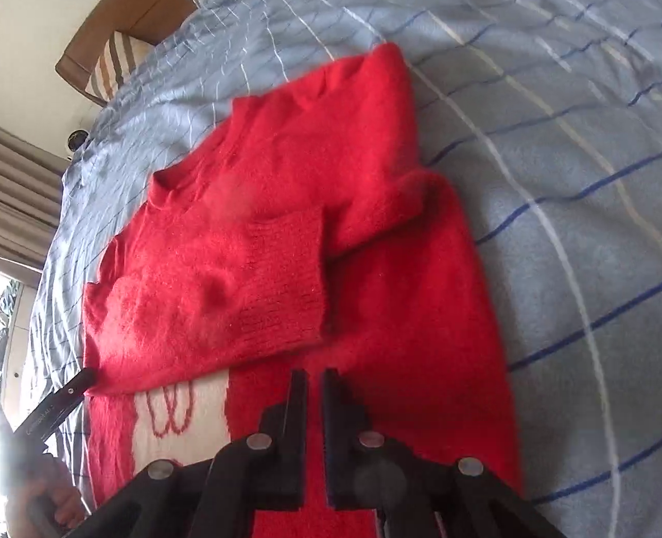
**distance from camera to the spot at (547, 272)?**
95 millimetres

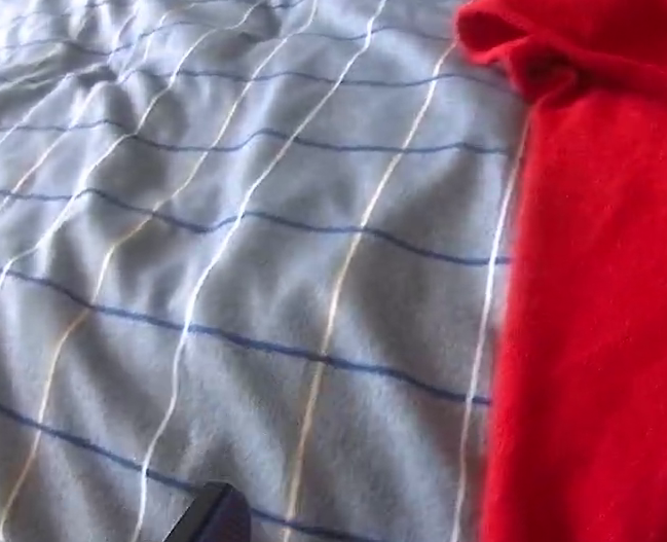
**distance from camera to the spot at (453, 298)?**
201 millimetres

